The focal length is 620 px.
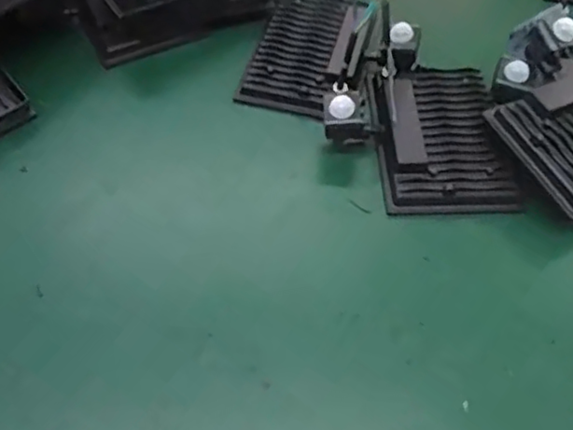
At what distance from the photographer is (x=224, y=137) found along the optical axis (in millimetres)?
644

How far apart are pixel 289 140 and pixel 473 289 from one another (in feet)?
0.754

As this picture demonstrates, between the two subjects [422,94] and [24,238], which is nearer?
[24,238]

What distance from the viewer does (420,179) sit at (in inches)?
23.00

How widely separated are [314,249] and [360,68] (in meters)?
0.235

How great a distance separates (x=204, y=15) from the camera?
27.67 inches

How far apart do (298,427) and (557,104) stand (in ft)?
1.240

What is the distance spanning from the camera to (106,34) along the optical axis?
2.261 ft

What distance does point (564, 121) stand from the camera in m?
0.575

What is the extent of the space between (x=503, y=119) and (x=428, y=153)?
0.242ft

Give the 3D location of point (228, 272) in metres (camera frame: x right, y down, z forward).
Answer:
(-0.052, 0.051, 0.551)

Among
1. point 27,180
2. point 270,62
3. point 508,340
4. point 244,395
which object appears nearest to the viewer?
point 244,395

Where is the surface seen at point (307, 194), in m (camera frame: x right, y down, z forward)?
(0.020, -0.020, 0.599)

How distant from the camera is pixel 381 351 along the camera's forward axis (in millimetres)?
512

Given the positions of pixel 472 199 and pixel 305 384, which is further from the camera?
pixel 472 199

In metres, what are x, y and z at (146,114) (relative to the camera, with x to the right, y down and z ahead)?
(-0.149, -0.108, 0.660)

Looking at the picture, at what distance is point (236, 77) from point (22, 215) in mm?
268

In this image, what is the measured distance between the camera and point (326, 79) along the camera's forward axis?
2.142 ft

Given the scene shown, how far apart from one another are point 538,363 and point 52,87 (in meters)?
0.545

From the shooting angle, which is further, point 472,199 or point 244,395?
point 472,199

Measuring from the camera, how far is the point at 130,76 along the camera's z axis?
687 millimetres

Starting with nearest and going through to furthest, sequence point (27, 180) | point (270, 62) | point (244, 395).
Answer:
point (244, 395), point (27, 180), point (270, 62)

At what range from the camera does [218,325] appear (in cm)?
52.0
